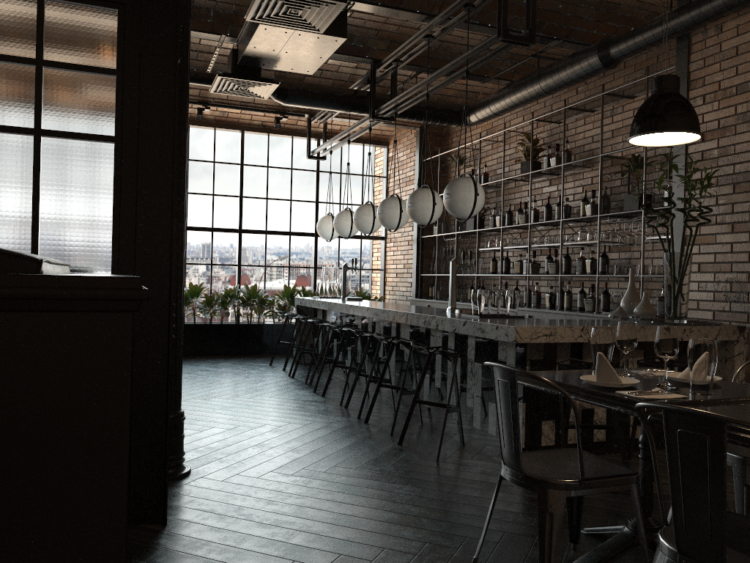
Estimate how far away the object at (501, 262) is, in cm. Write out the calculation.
Edges: (501, 251), (500, 274)
True size ≈ 27.7 cm
Size in the image = √((501 − 500)² + (274 − 251)²) = 23 px
Focal length ≈ 650 px
Distance = focal length × true size / size in the image = 650 × 27.7 / 23 = 782.8 cm
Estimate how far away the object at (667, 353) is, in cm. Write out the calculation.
Edges: (666, 324), (666, 391)
True size ≈ 27.4 cm
Size in the image = 391 − 324 = 67 px
Distance = focal length × true size / size in the image = 650 × 27.4 / 67 = 265.8 cm
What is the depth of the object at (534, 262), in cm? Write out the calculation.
Edges: (535, 250), (534, 274)
True size ≈ 27.4 cm
Size in the image = √((535 − 534)² + (274 − 250)²) = 24 px
Distance = focal length × true size / size in the image = 650 × 27.4 / 24 = 742.1 cm
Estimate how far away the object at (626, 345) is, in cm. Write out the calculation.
Edges: (626, 320), (626, 376)
True size ≈ 25.0 cm
Size in the image = 376 − 320 = 56 px
Distance = focal length × true size / size in the image = 650 × 25.0 / 56 = 290.2 cm
